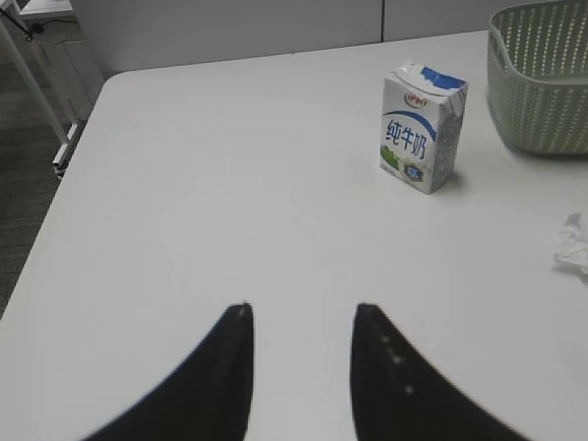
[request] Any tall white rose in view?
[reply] No.
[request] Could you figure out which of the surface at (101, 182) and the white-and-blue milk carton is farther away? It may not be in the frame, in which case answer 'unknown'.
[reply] The surface at (101, 182).
